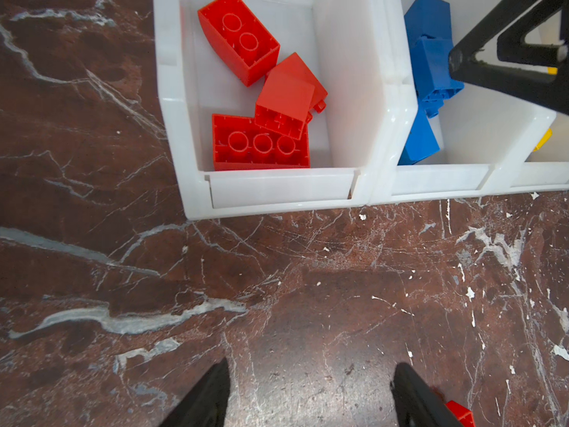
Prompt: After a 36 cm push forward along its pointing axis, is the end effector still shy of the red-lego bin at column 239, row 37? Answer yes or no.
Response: No

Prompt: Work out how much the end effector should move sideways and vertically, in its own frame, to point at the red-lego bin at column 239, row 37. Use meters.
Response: 0.049 m to the left; 0.119 m up

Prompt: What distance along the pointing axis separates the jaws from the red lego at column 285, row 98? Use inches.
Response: Approx. 4.7 in

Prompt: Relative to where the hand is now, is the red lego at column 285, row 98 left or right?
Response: Left

